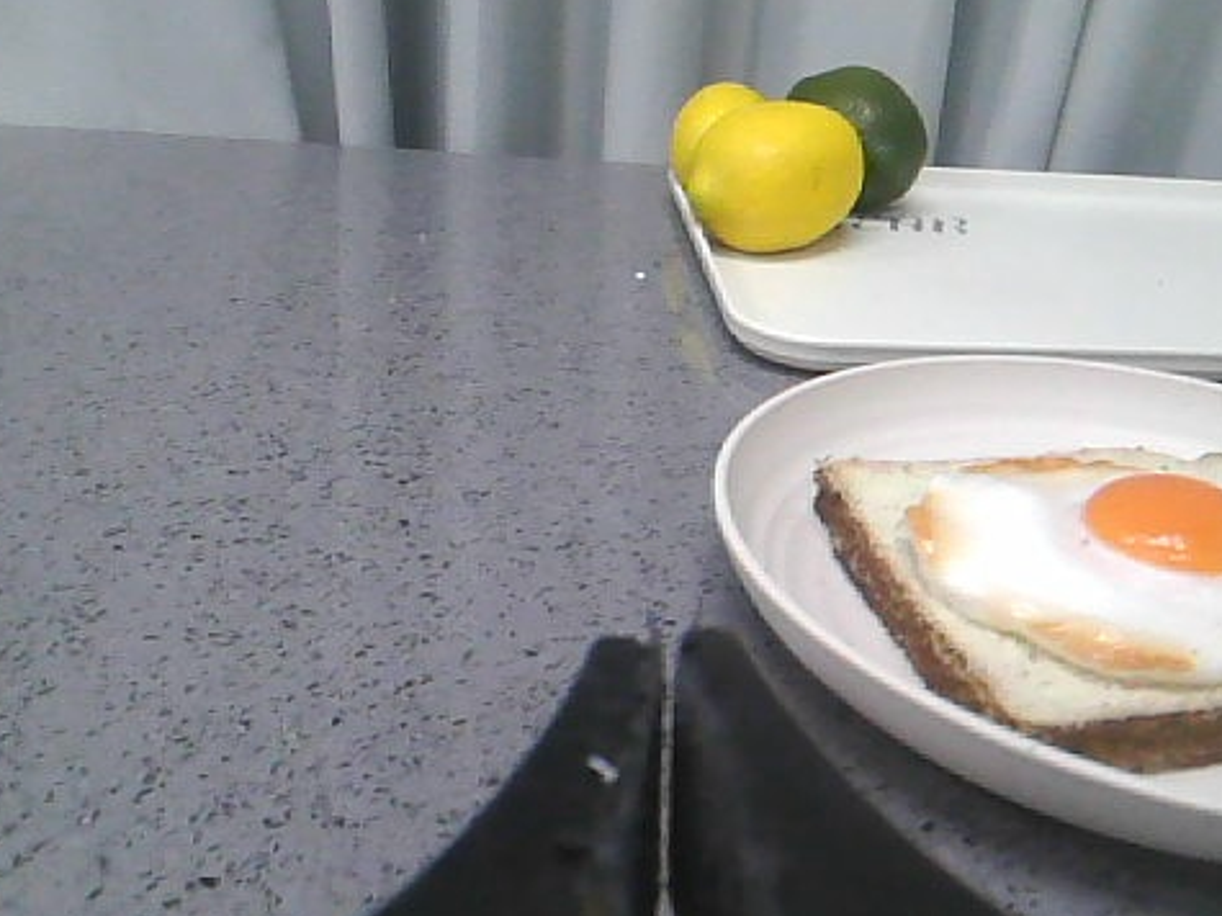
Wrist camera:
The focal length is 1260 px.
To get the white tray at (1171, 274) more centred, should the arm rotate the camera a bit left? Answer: No
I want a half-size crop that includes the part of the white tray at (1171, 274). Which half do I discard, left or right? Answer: Left
